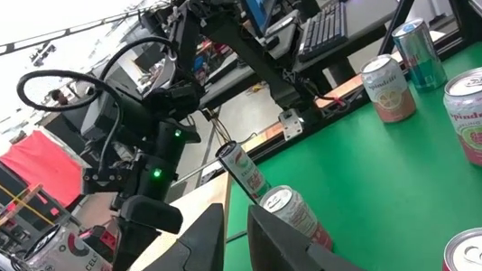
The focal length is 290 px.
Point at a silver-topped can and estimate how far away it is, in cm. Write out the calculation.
Pixel: (412, 37)
Edge pixels: (406, 23), (434, 88)
Span in pixels = sqrt((434 - 406)^2 + (88 - 23)^2) = 71 px
Real span ≈ 14.1 cm
Depth = focal length * real span / span in pixels = 290 * 14.1 / 71 = 57.6 cm
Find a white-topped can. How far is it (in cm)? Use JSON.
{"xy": [283, 202], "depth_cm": 41.4}
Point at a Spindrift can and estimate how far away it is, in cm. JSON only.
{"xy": [236, 161], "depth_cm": 59.3}
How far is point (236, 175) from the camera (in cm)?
59.5
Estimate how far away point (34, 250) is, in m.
0.33
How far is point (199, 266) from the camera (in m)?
0.06
